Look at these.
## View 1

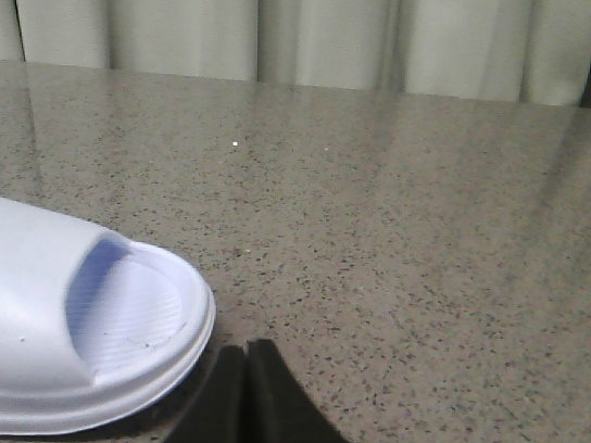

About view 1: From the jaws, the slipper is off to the left as seen in the photo.
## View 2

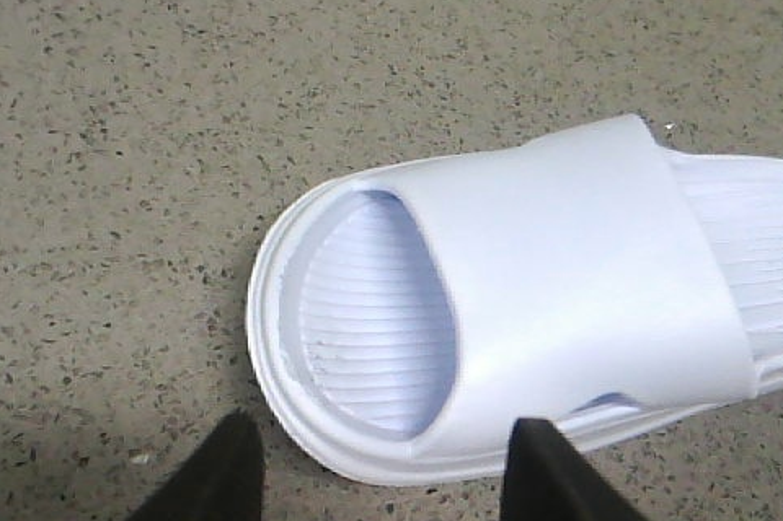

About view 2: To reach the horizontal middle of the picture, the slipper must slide left.
